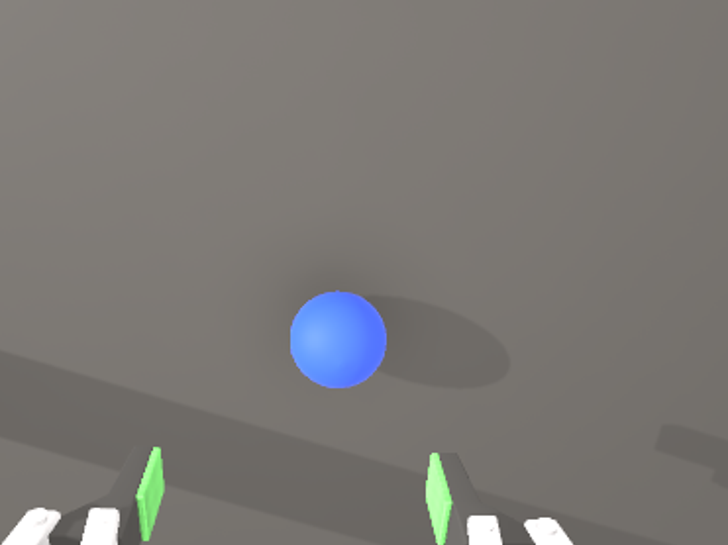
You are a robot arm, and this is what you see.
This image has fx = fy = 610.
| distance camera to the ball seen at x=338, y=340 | 24.8cm |
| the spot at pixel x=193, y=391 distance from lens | 29.7cm |
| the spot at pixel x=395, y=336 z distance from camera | 29.7cm |
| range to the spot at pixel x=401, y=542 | 35.5cm |
